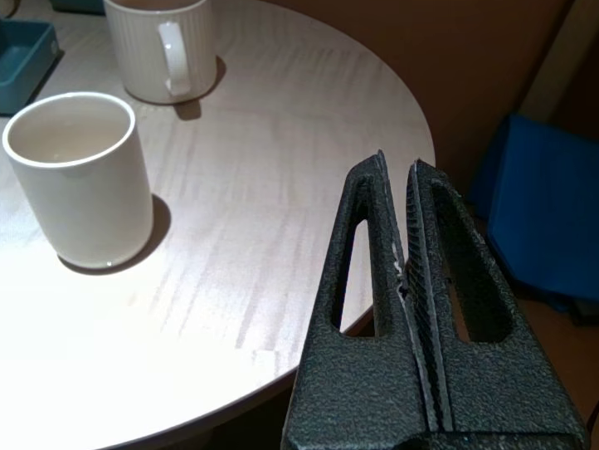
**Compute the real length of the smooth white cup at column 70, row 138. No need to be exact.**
Maybe 5 inches.

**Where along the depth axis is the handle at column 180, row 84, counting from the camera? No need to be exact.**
The depth is 19 inches.

